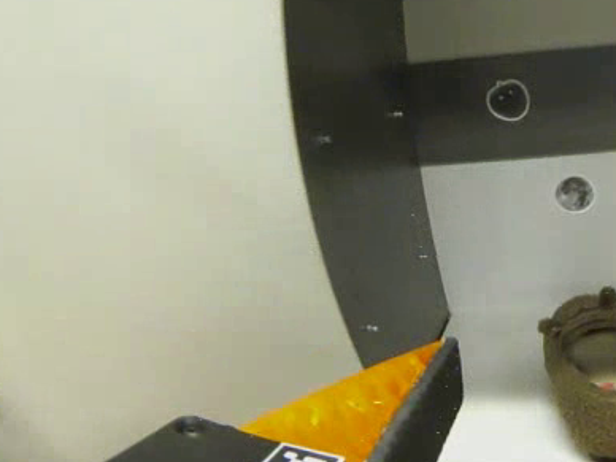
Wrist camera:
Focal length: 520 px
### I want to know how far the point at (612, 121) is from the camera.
The depth is 15.9 inches.

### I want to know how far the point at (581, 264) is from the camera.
The depth is 18.5 inches.

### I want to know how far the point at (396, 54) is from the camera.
The depth is 17.5 inches.

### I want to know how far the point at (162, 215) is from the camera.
The depth is 7.2 inches.

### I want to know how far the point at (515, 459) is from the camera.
The depth is 13.0 inches.

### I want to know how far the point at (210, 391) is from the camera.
The depth is 7.6 inches.

